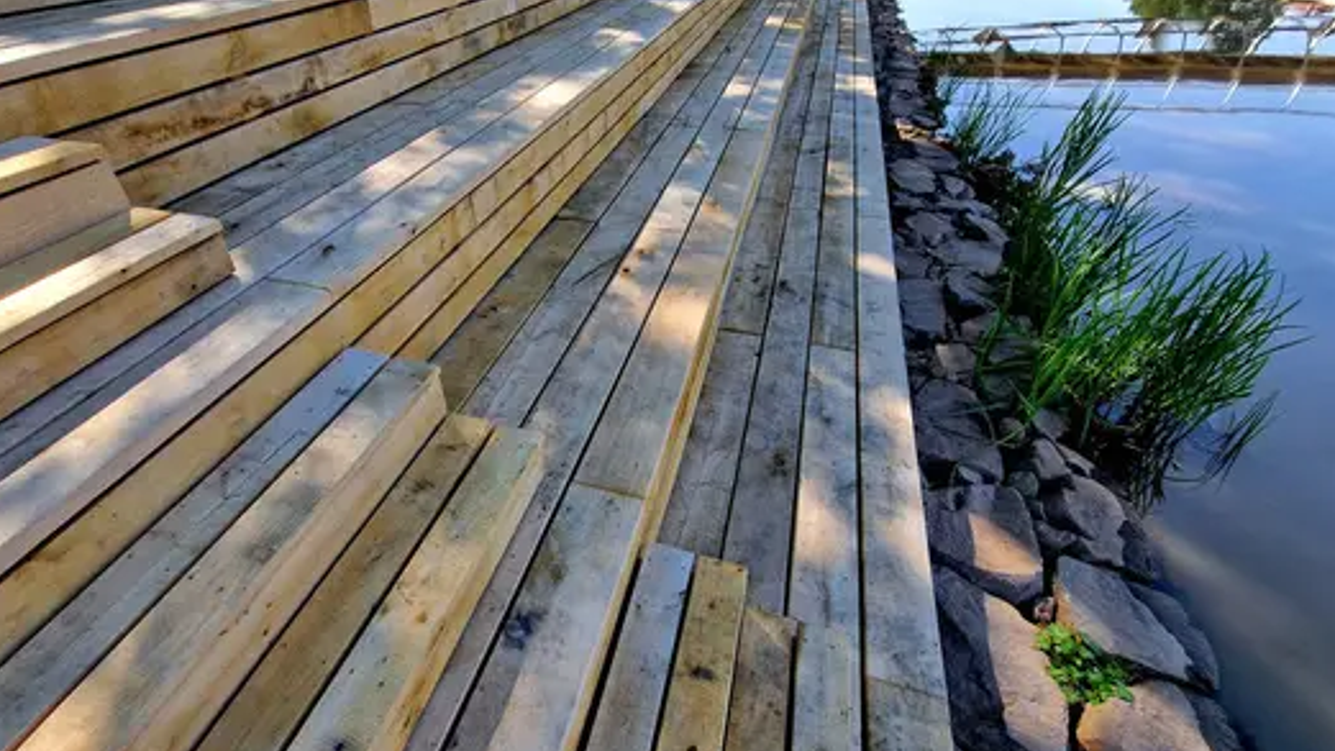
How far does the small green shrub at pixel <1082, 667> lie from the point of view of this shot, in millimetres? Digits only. 1765
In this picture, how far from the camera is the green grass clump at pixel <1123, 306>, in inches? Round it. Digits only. 106
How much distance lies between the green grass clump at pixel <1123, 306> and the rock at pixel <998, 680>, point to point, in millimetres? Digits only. 1632
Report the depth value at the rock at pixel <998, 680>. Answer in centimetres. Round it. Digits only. 169
